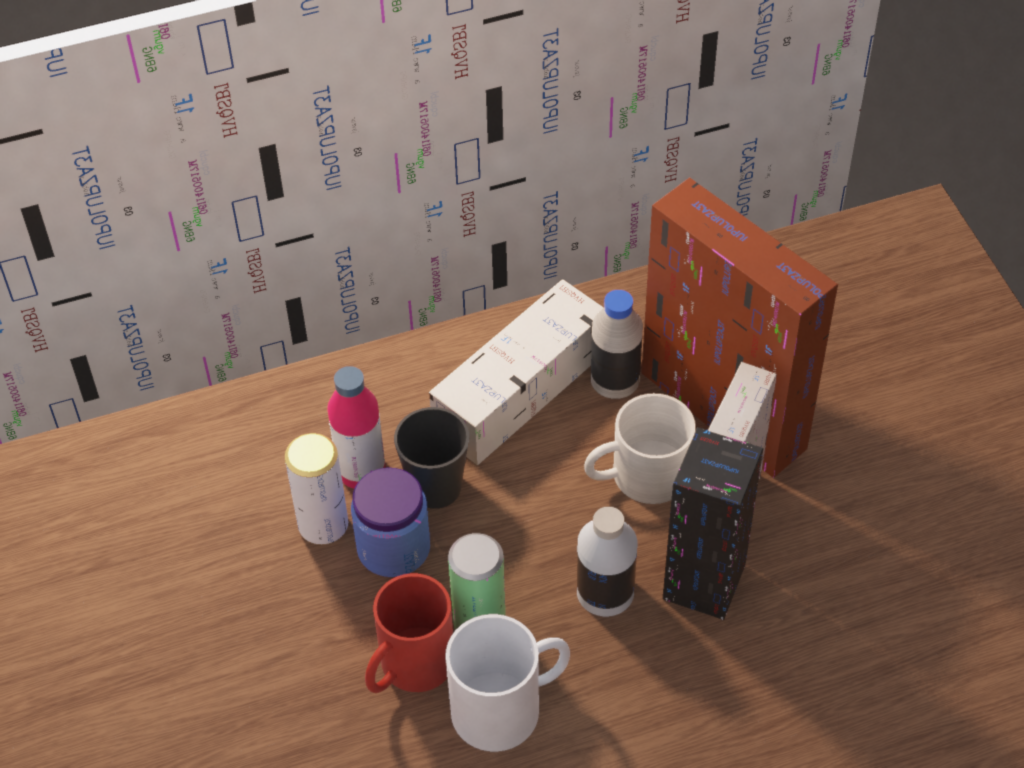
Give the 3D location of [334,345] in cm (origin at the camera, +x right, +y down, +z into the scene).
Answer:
(-23.4, -5.1, 250.4)

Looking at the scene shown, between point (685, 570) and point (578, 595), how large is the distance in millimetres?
123

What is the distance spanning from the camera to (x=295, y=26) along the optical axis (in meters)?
2.06

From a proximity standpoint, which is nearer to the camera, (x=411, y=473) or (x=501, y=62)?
(x=411, y=473)

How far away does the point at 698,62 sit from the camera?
91.33 inches

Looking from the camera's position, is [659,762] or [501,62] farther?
[501,62]

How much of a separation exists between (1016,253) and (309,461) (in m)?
1.87

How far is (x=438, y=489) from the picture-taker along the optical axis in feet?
6.51

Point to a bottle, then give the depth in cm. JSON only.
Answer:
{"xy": [355, 426], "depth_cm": 194.9}

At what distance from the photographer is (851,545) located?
1987 millimetres

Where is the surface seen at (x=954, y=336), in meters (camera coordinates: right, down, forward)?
(0.500, -0.054, 2.152)

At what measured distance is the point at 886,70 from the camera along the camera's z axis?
144.13 inches

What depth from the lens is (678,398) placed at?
209.5 centimetres

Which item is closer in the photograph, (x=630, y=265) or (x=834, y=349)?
(x=834, y=349)

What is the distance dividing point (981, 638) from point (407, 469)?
607 mm

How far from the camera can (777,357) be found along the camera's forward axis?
189.3 cm

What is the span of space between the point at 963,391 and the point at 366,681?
0.75 m

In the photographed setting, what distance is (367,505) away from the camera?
75.07 inches
